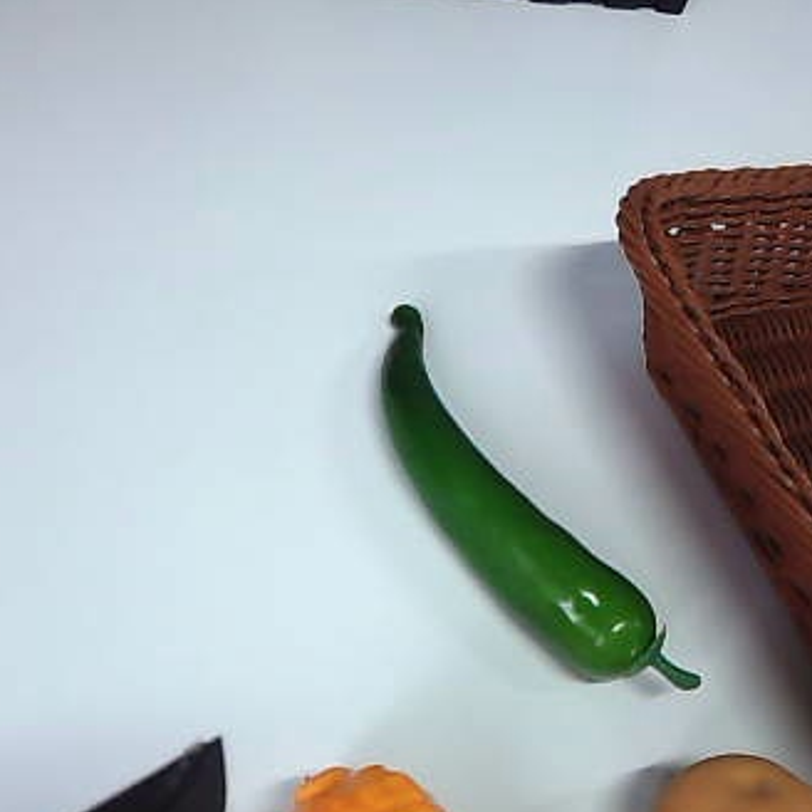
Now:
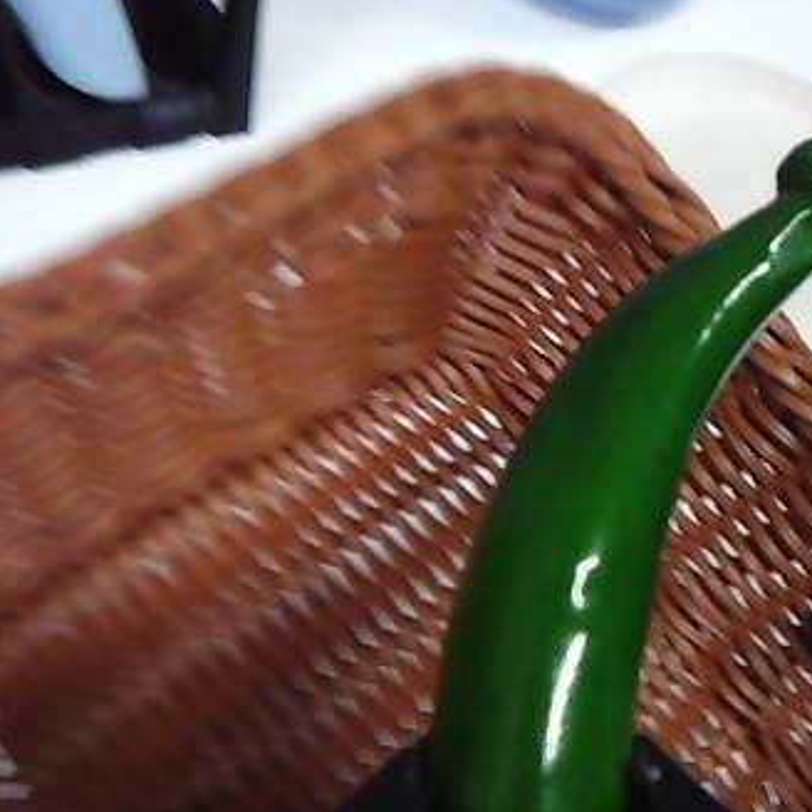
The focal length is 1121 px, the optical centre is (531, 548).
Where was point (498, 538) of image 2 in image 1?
moved
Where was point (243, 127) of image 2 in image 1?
[680, 10]
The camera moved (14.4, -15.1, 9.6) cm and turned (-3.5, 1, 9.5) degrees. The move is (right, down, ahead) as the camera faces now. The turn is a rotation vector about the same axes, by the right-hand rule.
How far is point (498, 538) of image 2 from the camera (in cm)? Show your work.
Match in image 1: it moved, so can't triangulate
Depth ≈ 12.0 cm
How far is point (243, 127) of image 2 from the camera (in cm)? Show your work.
Match in image 1: (680, 10)
Lens distortion: small
With the camera's turn undone = (680, 10) rotated by (3.5, -1, -9.5) degrees = (565, -92)
Disparity in x = 565 − 243 = 322 px
Pixels from centre = 565 − 531 = 34 px
Depth = (focal length × move right − pixels from centre × move ahead) / disparity = (1121 × 14.4 − 34 × 9.6) / 322 = (16142.4 − 326.4) / 322 = 15816 / 322 = 49.1 cm
